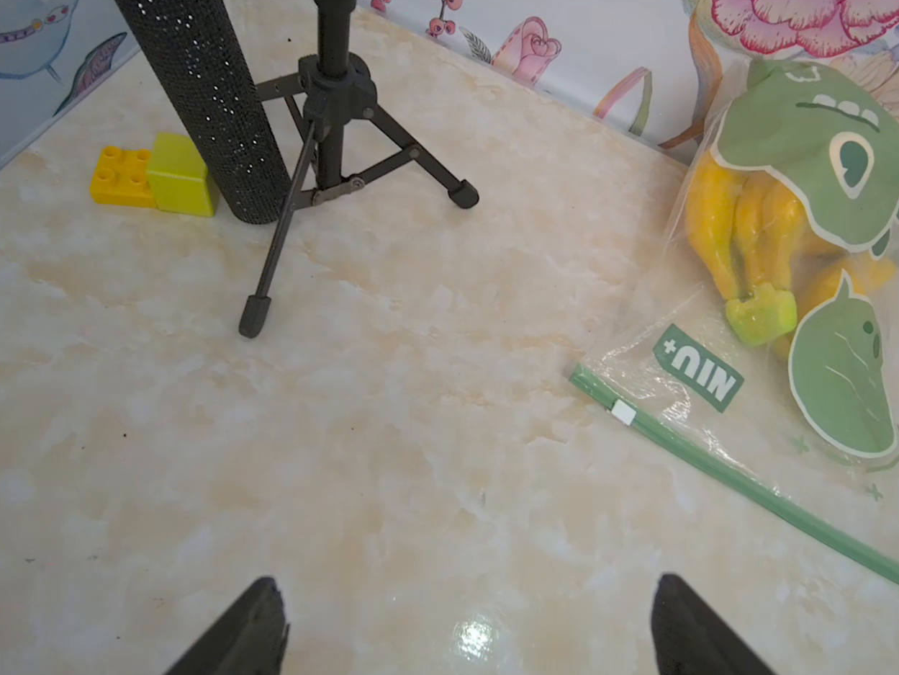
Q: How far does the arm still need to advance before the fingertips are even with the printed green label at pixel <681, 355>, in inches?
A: 7.8
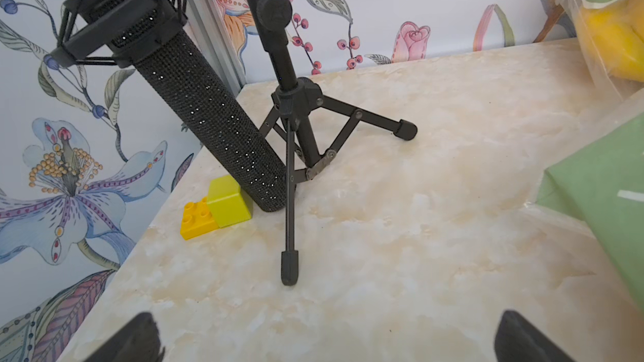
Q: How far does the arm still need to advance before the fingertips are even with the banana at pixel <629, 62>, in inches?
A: 8.3
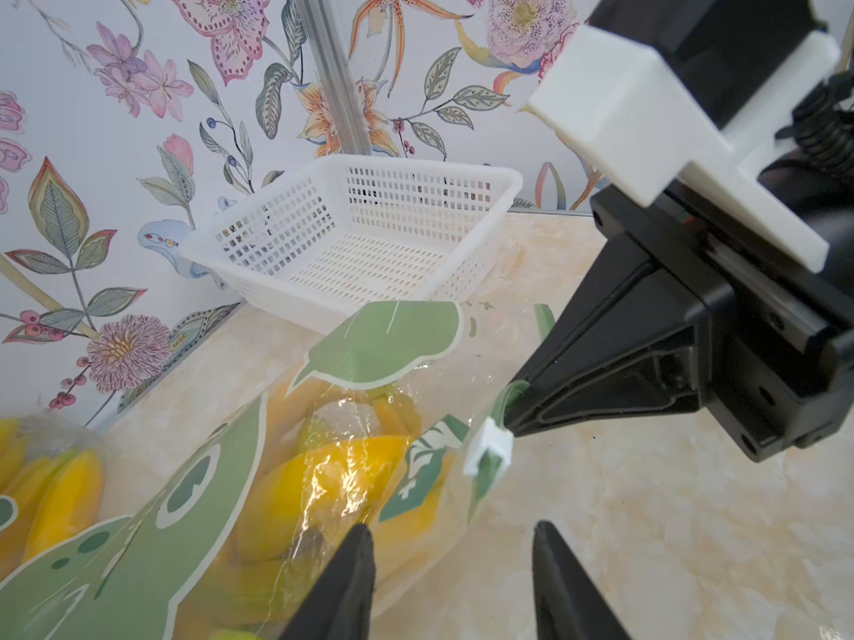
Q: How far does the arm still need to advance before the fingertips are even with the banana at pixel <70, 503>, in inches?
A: 6.6
